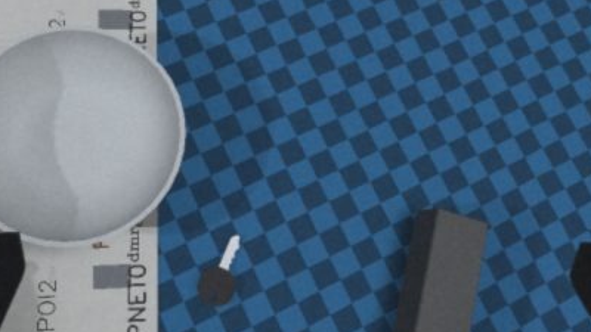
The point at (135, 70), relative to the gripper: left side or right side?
Left
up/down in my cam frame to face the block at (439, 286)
Down
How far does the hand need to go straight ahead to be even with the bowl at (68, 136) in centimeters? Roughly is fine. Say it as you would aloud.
Twenty-three centimetres
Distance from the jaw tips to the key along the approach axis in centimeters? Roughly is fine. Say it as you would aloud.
Nineteen centimetres
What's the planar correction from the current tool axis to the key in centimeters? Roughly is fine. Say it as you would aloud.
Three centimetres to the left / eighteen centimetres down
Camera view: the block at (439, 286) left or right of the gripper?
Right
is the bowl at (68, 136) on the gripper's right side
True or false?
False
